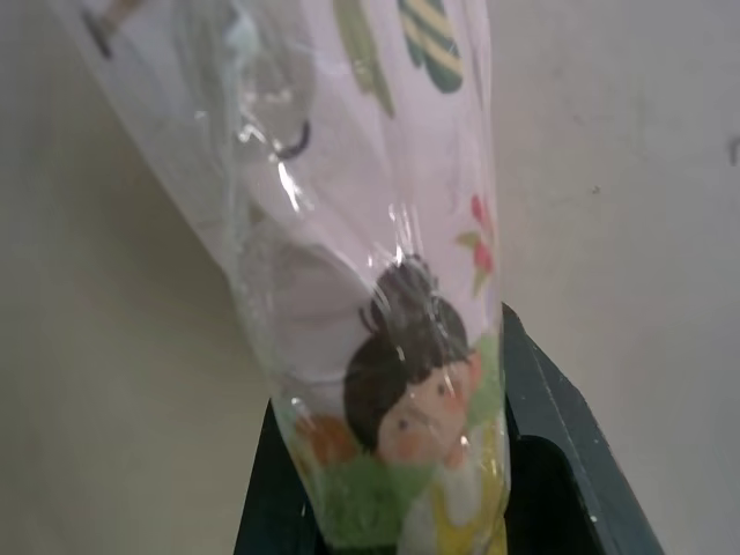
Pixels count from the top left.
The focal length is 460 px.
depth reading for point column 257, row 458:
6.6 centimetres
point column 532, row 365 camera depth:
7.3 centimetres
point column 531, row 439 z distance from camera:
6.3 centimetres
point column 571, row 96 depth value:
9.9 centimetres
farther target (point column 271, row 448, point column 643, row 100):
Point column 643, row 100
